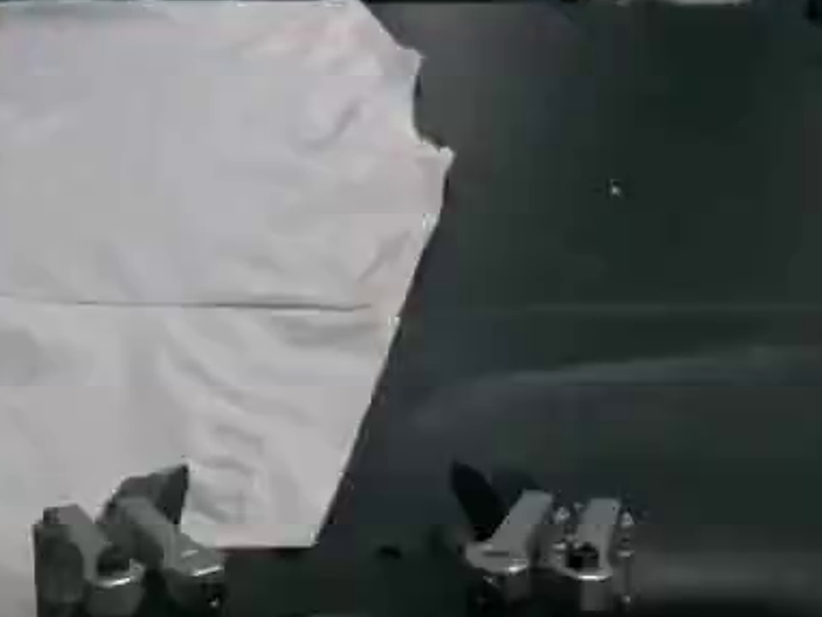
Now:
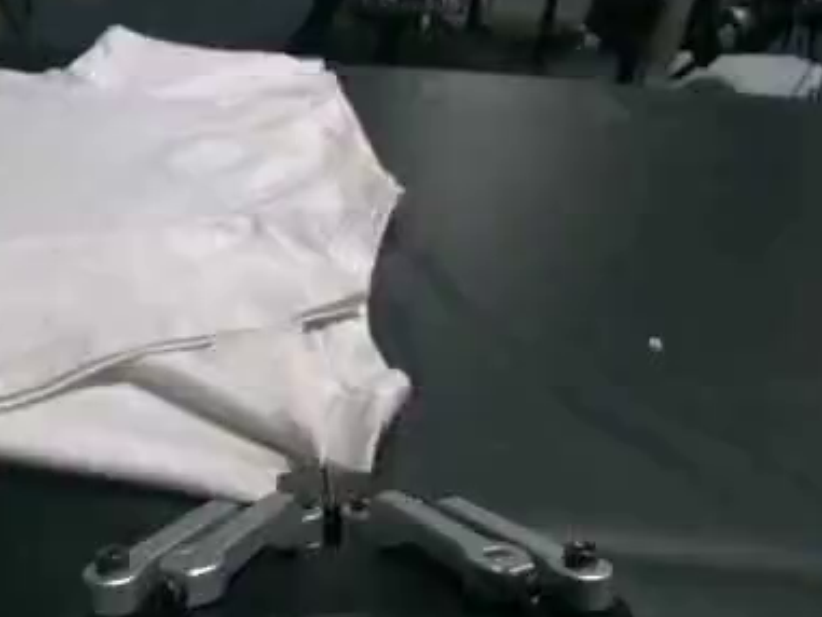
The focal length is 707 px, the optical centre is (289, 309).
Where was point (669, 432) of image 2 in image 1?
[633, 252]
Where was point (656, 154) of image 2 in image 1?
[610, 63]
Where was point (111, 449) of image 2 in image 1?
[257, 287]
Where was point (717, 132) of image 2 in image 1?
[657, 42]
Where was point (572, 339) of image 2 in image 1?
[559, 200]
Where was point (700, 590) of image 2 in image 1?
[659, 336]
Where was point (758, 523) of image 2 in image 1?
[695, 298]
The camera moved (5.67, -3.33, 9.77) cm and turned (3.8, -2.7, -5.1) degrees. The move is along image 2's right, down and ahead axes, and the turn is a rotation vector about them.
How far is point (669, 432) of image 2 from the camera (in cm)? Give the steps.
Same point in image 1: (633, 252)
Lens distortion: small
Corrected for the turn = (633, 252) rotated by (-3.8, 2.7, 5.1) degrees = (676, 331)
Disparity in y = 331 - 432 = -101 px
Pixels from centre = 331 - 309 = 22 px
Depth = (focal length * move down - pixels from centre * move ahead) / disparity = (707 * (-3.33) - 22 * 9.77) / (-101) = (-2354.31 - 214.94) / (-101) = -2569.25 / (-101) = 25.4 cm
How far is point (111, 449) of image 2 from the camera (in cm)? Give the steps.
Same point in image 1: (257, 287)
Lens distortion: small
Corrected for the turn = (257, 287) rotated by (-3.8, 2.7, 5.1) degrees = (290, 333)
Disparity in x = 290 - 111 = 179 px
Pixels from centre = 290 - 289 = 1 px
Depth = (focal length * move right - pixels from centre * move ahead) / disparity = (707 * 5.67 - 1 * 9.77) / 179 = (4008.69 - 9.77) / 179 = 3998.92 / 179 = 22.3 cm
